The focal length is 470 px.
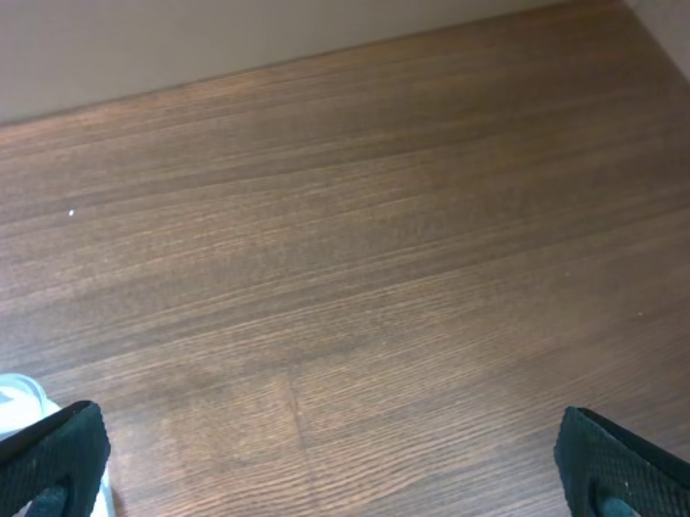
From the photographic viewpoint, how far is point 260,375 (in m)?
0.338

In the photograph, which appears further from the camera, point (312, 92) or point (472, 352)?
point (312, 92)

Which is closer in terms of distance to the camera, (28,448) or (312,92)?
(28,448)

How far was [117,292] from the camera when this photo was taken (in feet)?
1.153

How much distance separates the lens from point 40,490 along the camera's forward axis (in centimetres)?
7.3

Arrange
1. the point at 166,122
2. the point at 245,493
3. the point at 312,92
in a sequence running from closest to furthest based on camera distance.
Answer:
the point at 245,493, the point at 166,122, the point at 312,92

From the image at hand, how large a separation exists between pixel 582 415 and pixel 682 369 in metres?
0.362

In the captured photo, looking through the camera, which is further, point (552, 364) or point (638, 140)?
point (638, 140)

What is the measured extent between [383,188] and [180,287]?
0.188 metres

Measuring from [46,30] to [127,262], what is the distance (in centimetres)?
18.1

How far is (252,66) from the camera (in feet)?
1.455

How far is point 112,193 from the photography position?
383mm

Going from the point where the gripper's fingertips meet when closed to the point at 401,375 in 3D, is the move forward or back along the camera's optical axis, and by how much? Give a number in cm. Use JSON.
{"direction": "forward", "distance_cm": 25.3}

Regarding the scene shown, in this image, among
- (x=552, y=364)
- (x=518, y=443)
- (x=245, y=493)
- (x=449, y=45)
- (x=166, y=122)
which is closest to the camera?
(x=245, y=493)

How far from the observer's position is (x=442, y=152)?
0.430 meters

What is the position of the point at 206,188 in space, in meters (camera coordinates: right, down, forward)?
(-0.118, -0.059, 0.393)

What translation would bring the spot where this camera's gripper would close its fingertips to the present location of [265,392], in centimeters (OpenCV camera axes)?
(-5.4, 6.2, 23.9)

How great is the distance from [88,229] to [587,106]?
1.565ft

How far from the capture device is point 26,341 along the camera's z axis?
0.332m

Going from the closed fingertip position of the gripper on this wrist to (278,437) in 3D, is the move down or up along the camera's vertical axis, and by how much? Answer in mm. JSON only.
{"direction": "down", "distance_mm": 90}

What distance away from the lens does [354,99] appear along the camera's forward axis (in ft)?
1.460

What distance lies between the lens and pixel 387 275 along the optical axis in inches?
14.90

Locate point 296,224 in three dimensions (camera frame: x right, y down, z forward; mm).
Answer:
(-40, -28, 388)

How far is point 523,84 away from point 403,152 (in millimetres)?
158

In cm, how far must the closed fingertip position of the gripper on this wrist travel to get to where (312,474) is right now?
24.9

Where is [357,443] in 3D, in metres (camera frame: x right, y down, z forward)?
(0.008, 0.130, 0.327)

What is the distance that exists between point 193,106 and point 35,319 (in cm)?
22.4
